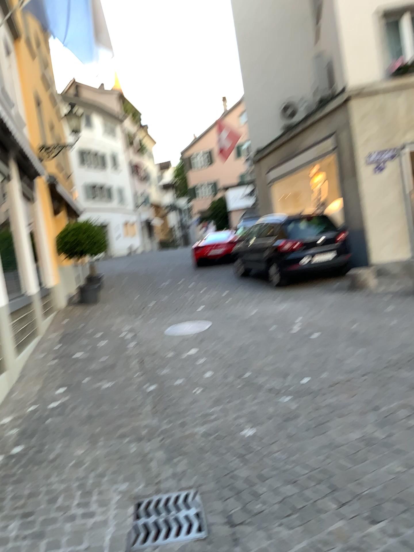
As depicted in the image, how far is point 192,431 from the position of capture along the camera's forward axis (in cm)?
349

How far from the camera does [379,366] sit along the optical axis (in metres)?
4.41

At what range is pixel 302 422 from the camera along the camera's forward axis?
3391mm

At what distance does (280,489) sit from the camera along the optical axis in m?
2.54

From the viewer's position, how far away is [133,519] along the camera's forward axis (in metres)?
2.48

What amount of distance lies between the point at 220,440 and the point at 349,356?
2142 mm

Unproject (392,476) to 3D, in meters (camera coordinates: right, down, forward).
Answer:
(1.04, 1.15, 2.55)

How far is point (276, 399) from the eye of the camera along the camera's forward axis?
12.9ft

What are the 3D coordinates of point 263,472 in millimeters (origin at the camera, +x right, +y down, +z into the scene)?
(342, 1213, 2746)

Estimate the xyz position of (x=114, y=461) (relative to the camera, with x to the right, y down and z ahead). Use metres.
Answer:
(-0.63, 1.32, 3.16)

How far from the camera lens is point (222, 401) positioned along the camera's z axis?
404cm

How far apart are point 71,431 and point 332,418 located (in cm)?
207

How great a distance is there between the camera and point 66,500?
271 cm

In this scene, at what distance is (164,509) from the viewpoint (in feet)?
8.39
